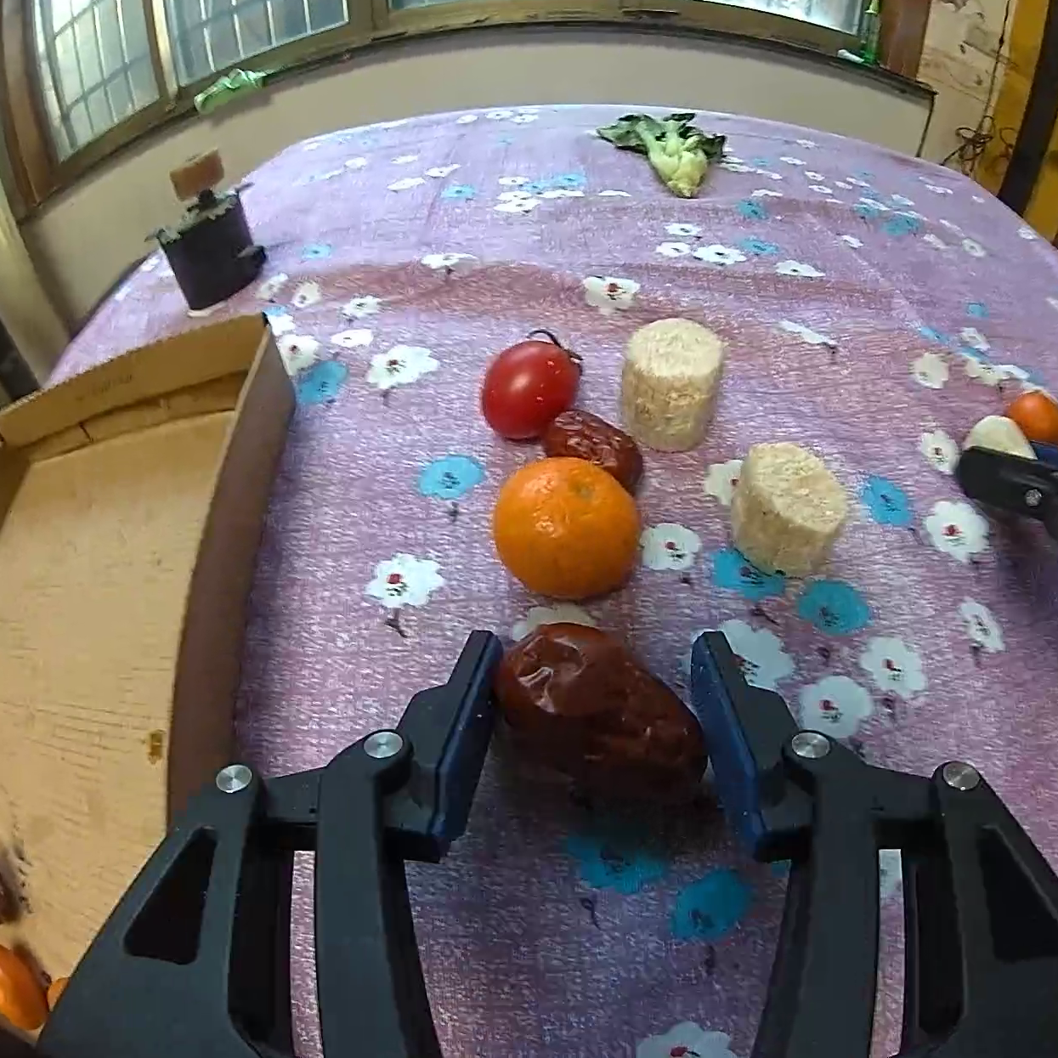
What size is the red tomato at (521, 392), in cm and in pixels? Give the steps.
Physical span ≈ 3.3 cm
Edges: (489, 422), (568, 350)
Span in pixels = √((568 − 489)² + (422 − 350)²) = 107 px
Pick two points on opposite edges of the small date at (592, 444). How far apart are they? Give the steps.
Physical span ≈ 3.0 cm
Edges: (548, 425), (643, 467)
Span in pixels = √((643 − 548)² + (467 − 425)²) = 104 px
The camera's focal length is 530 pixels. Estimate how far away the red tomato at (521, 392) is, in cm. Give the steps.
Distance from the camera = focal length × physical span / span in pixels = 530 × 3.3 / 107 = 16.3 cm
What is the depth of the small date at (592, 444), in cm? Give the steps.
Distance from the camera = focal length × physical span / span in pixels = 530 × 3.0 / 104 = 15.3 cm
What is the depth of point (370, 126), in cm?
46.5
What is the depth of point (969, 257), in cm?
29.9
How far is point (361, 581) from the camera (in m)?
0.137
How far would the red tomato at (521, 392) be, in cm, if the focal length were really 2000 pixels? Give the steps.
Distance from the camera = focal length × physical span / span in pixels = 2000 × 3.3 / 107 = 61.7 cm
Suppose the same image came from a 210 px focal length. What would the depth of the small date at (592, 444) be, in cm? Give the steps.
Distance from the camera = focal length × physical span / span in pixels = 210 × 3.0 / 104 = 6.1 cm
